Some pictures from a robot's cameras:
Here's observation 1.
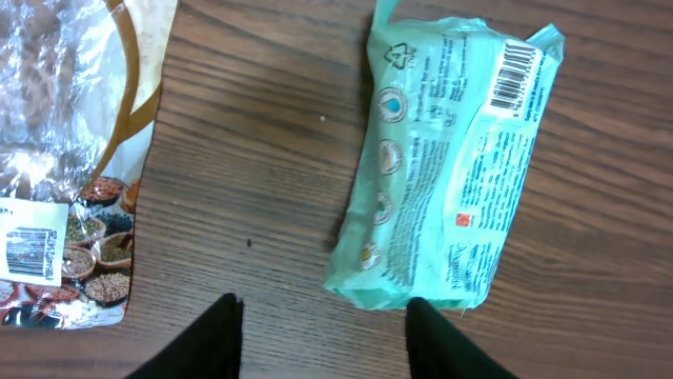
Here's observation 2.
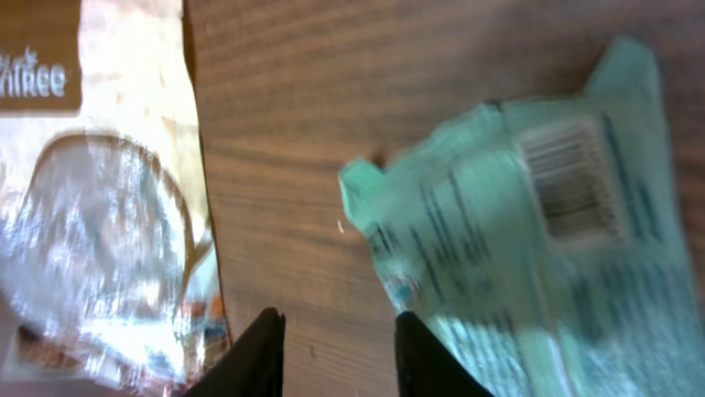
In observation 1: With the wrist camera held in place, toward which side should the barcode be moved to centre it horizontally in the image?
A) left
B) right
B)

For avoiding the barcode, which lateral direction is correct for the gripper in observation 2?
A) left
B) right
A)

